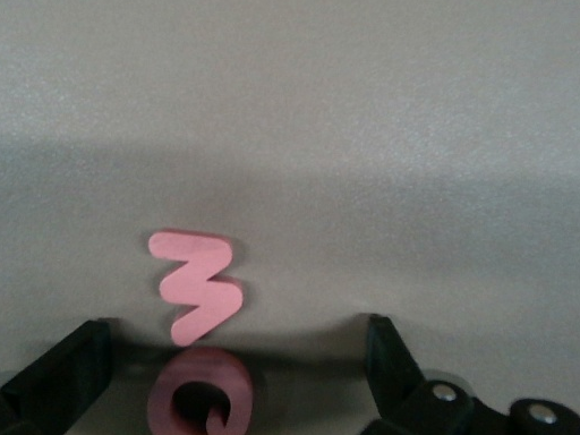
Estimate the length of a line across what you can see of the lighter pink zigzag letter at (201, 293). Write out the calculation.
Actual size ~ 3.2 cm
Edges: (186, 232), (210, 330)
Size in pixels = sqrt((210 - 186)**2 + (330 - 232)**2) = 101 px
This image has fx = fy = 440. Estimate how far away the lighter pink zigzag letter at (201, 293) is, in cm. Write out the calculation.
Depth = focal length * actual size / size in pixels = 440 * 3.2 / 101 = 13.9 cm
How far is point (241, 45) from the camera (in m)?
0.140
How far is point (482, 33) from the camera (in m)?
0.144
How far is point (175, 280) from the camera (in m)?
0.134
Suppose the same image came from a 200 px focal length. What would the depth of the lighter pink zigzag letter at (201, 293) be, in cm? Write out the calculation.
Depth = focal length * actual size / size in pixels = 200 * 3.2 / 101 = 6.3 cm
